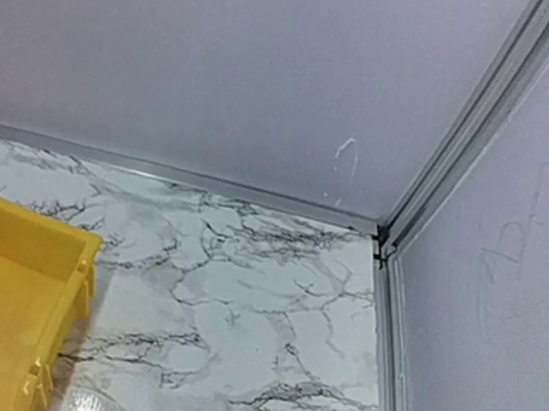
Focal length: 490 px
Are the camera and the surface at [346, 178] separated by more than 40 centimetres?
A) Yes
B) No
A) Yes
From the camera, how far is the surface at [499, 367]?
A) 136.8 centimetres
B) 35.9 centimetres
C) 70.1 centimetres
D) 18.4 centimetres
B) 35.9 centimetres
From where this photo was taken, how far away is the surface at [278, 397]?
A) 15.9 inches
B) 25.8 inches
A) 15.9 inches
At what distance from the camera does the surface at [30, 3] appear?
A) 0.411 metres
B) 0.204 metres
A) 0.411 metres
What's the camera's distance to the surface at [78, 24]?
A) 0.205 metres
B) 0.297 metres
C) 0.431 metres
C) 0.431 metres
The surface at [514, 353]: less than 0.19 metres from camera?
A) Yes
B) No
B) No
